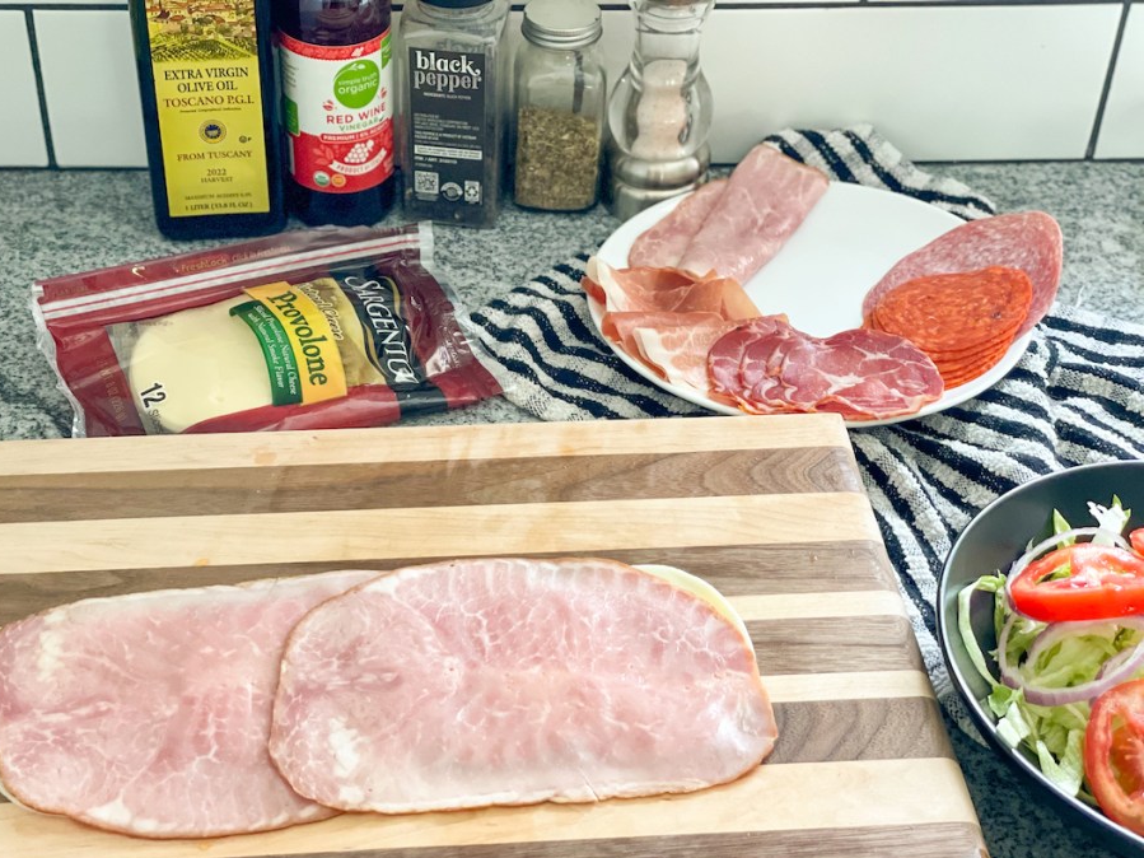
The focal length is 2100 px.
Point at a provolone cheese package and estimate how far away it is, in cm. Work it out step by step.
Location: (262, 337)
Edges: (43, 349), (457, 326)
Span in pixels = √((457 - 43)² + (349 - 326)²) = 415 px
True span ≈ 18.9 cm
Depth = focal length × true span / span in pixels = 2100 × 18.9 / 415 = 95.6 cm
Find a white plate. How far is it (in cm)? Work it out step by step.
Location: (822, 276)
Edges: (588, 301), (1033, 331)
Span in pixels = √((1033 - 588)² + (331 - 301)²) = 446 px
True span ≈ 21.9 cm
Depth = focal length × true span / span in pixels = 2100 × 21.9 / 446 = 103.1 cm
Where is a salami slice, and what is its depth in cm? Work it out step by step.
Location: (988, 251)
Edges: (868, 292), (1060, 248)
Span in pixels = √((1060 - 868)² + (292 - 248)²) = 197 px
True span ≈ 9.4 cm
Depth = focal length × true span / span in pixels = 2100 × 9.4 / 197 = 100.2 cm
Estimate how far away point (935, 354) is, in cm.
95.5
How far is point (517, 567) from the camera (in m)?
0.825
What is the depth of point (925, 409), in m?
0.931
